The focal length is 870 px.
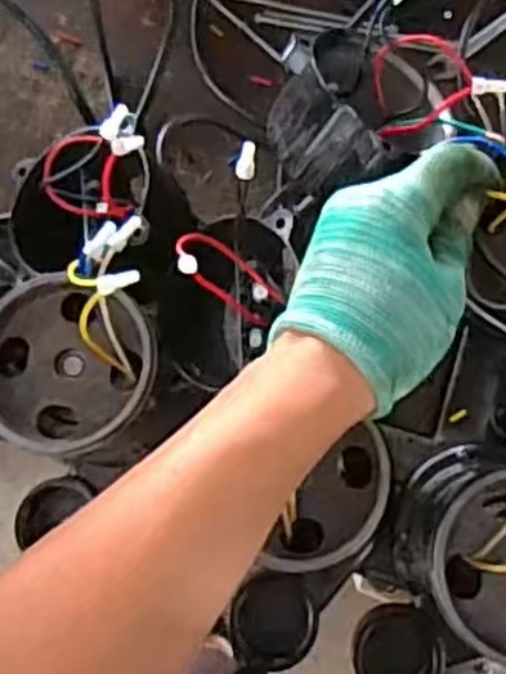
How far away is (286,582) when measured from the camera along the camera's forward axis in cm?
61.1

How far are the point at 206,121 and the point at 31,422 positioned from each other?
0.291 meters

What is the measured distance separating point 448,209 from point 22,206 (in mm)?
269

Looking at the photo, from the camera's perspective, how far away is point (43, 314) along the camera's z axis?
471mm

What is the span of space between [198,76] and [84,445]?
0.334 meters

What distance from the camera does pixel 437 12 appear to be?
2.171ft

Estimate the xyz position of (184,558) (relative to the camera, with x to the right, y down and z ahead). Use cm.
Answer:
(-2.5, 8.1, 34.8)

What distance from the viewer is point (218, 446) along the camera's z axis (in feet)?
1.151

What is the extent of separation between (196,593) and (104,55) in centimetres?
45.8

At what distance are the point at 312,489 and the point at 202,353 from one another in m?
0.122

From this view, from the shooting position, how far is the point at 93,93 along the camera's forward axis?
0.675 meters

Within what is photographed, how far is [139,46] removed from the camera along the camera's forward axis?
0.683 meters

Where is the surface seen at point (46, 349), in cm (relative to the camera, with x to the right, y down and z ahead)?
(-10.8, 0.4, 47.3)

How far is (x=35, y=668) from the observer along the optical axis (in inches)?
12.46

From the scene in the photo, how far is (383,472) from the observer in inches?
17.20

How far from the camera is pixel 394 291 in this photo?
14.65 inches

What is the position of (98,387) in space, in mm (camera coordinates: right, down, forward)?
(-80, 24, 473)

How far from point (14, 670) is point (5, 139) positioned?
458mm
